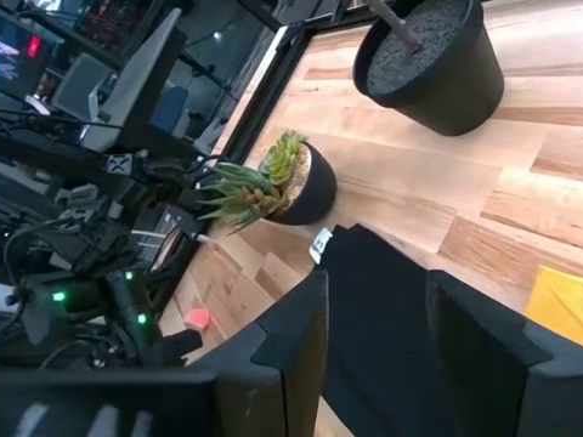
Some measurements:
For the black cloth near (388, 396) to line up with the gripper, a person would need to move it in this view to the left.
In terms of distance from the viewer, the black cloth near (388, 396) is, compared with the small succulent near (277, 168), closer.
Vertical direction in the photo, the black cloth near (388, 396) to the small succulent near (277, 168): up.
